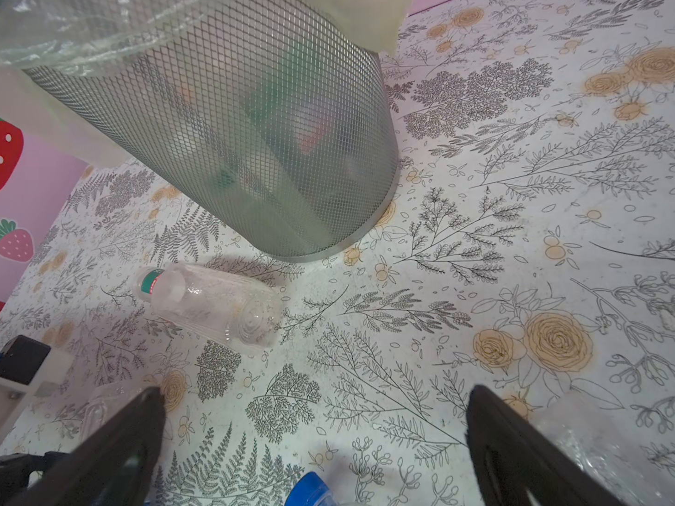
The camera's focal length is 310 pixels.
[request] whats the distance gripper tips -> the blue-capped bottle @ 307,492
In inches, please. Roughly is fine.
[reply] 6 inches.
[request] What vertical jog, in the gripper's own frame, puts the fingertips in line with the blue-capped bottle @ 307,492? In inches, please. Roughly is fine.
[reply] Down 6 inches.
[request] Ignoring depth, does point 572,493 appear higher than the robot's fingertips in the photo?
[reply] No.
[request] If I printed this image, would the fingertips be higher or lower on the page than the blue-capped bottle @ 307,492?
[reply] Higher.
